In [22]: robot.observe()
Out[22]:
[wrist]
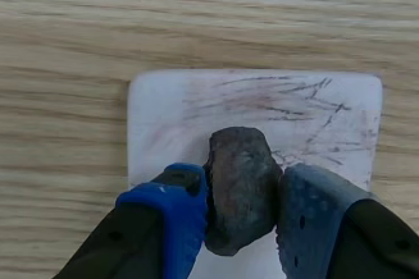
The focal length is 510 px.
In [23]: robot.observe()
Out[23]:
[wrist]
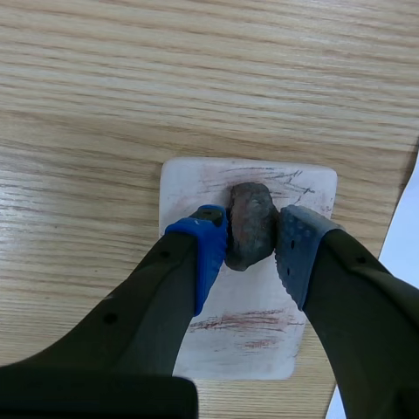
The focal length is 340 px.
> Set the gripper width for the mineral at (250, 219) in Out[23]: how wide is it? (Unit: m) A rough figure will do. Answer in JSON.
{"result_m": 0.02}
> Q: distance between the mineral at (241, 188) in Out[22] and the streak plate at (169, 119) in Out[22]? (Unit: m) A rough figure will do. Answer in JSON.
{"result_m": 0.03}
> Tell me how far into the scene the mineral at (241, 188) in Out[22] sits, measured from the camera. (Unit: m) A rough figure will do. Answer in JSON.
{"result_m": 0.13}
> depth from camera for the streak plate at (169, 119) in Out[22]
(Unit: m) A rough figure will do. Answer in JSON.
{"result_m": 0.12}
